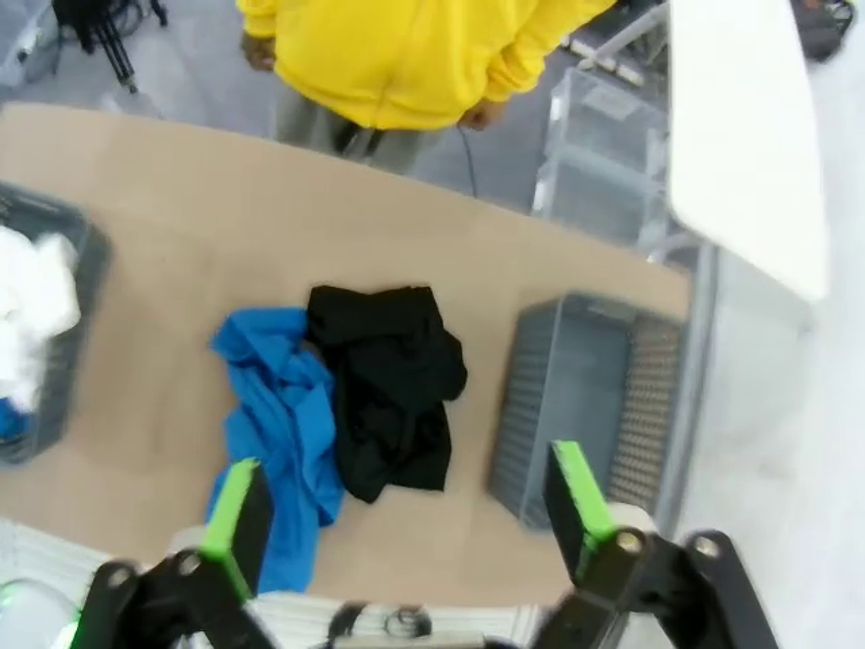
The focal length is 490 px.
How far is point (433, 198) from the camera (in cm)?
66.1
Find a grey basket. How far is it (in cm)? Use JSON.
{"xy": [592, 372], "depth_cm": 72.2}
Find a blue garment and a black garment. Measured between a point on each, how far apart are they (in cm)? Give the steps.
Blue garment: at (280, 425), depth ≈ 53.9 cm
Black garment: at (395, 361), depth ≈ 52.8 cm
Offset across the image ≈ 15.3 cm
Depth offset = 53.9 − 52.8 = 1.1 cm
Total distance = √(offset across the image² + depth offset²) = √(15.3² + 1.1²) = 15.3 cm
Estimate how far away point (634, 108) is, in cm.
173.2
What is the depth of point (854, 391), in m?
1.13
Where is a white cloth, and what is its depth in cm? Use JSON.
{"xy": [37, 283], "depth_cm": 40.0}
